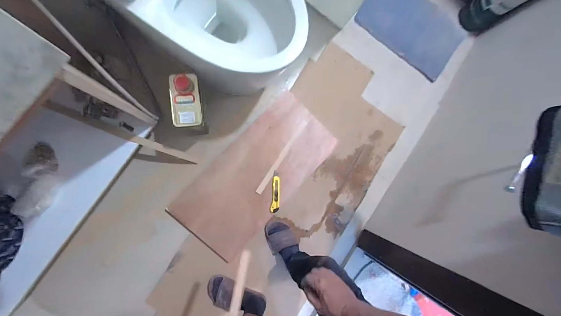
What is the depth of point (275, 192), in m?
1.028
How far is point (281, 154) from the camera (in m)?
1.028
